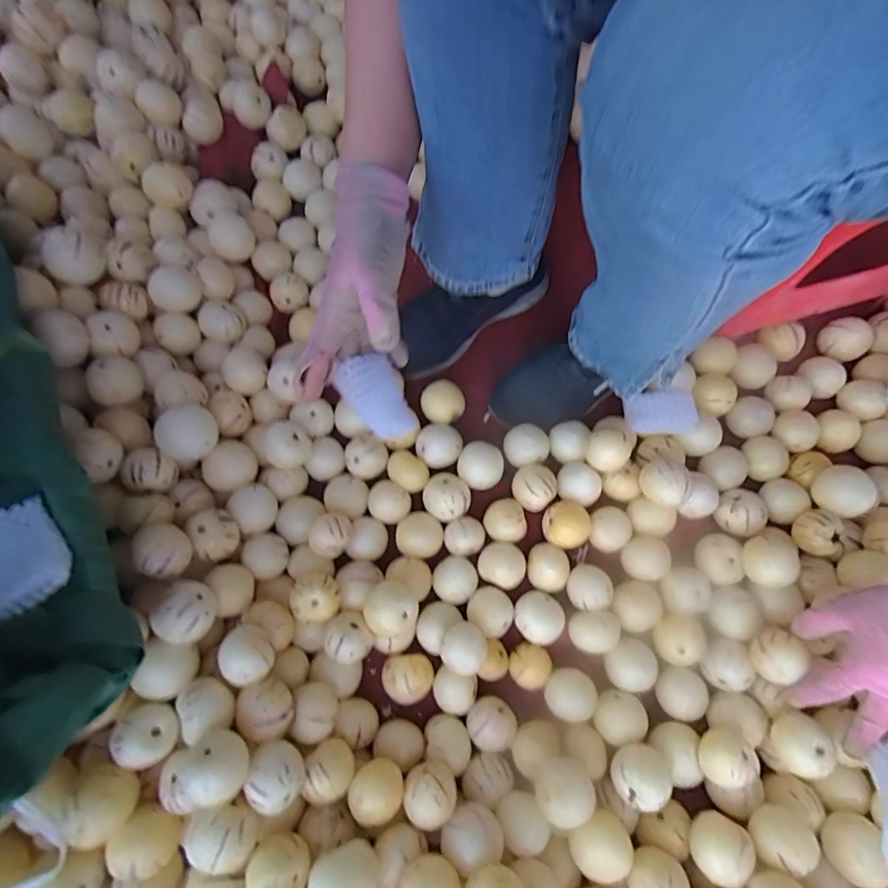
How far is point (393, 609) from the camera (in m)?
0.456
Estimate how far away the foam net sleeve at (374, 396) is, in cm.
41.1
